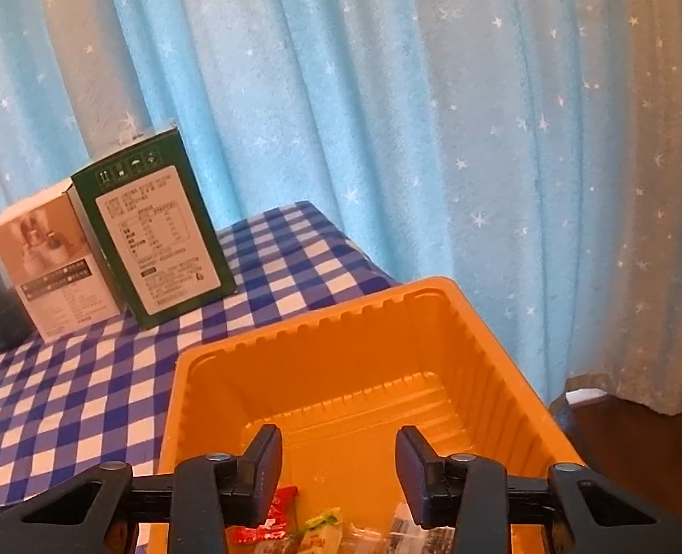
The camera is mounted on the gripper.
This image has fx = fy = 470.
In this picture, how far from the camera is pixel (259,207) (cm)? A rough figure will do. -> I'd say 82 centimeters.
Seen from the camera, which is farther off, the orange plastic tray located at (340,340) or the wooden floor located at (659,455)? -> The wooden floor is more distant.
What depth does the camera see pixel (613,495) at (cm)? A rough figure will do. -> 7 centimeters, roughly.
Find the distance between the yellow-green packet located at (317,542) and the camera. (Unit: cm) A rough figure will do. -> The camera is 24 centimeters from the yellow-green packet located at (317,542).
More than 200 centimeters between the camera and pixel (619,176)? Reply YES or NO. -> NO
